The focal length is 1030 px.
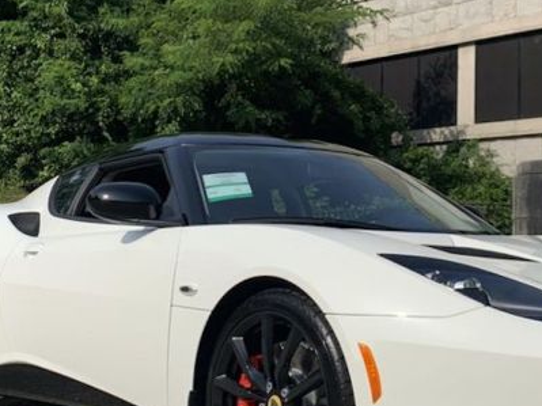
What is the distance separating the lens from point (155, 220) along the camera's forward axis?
13.6 ft

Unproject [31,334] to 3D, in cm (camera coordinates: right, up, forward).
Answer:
(-104, -58, 467)

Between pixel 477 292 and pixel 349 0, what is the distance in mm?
16426

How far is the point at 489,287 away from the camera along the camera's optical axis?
3.23 meters

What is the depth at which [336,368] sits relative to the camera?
3235mm

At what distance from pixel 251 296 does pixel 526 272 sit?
0.96 m

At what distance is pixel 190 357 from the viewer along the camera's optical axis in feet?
12.5

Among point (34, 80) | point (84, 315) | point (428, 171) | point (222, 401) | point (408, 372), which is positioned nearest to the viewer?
point (408, 372)

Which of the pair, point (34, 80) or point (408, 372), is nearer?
point (408, 372)

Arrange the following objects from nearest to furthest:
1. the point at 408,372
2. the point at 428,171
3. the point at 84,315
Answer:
the point at 408,372 → the point at 84,315 → the point at 428,171

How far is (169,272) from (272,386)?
72cm

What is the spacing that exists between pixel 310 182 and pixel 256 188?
10.5 inches

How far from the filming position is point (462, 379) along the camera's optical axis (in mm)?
3009

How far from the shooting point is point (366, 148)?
2090 centimetres

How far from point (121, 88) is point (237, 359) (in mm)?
14126

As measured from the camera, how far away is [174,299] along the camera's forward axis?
3.91 meters

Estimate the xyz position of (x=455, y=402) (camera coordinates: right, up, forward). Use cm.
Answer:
(55, -59, 302)

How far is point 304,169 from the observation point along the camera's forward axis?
178 inches

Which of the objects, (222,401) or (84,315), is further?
(84,315)

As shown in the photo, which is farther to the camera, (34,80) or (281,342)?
(34,80)

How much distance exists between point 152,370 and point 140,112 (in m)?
13.3

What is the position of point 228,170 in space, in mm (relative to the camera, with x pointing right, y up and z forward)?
(-175, 139, 4374)

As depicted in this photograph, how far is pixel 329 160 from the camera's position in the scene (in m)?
4.67
